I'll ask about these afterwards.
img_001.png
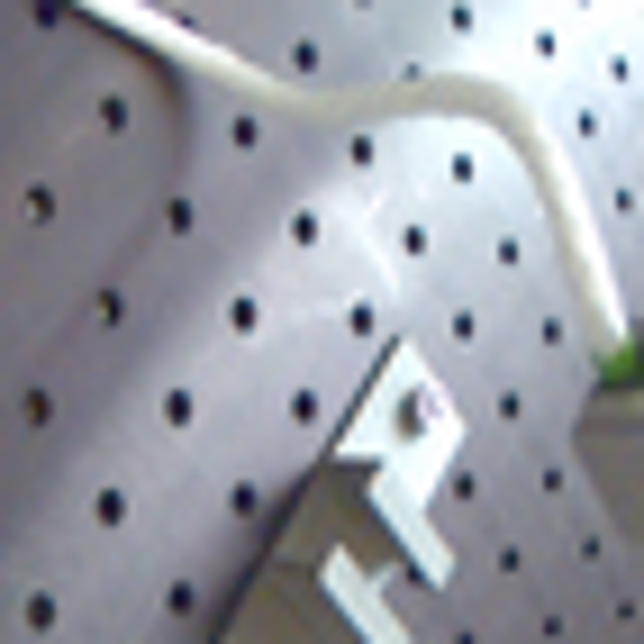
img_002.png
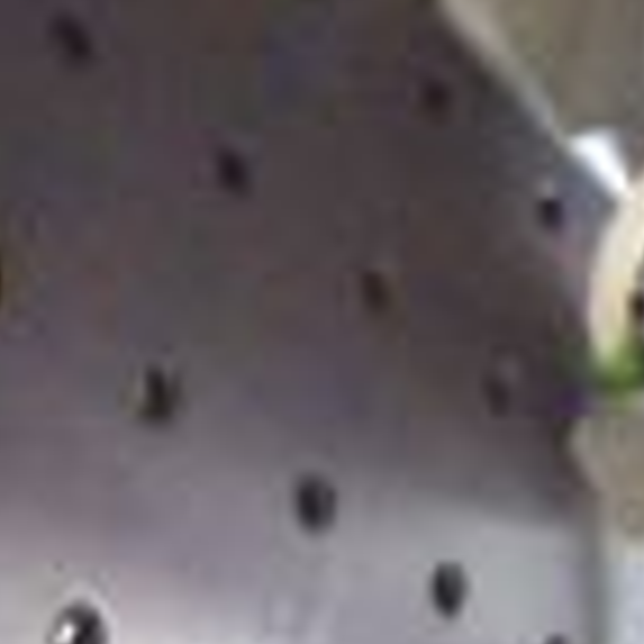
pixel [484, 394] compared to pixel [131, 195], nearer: pixel [131, 195]
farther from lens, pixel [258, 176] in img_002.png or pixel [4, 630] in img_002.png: pixel [258, 176] in img_002.png
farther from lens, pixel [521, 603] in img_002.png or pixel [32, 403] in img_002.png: pixel [521, 603] in img_002.png
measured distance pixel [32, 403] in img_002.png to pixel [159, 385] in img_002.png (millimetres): 21
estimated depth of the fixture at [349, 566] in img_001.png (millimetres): 214
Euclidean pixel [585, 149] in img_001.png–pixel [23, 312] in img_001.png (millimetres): 181
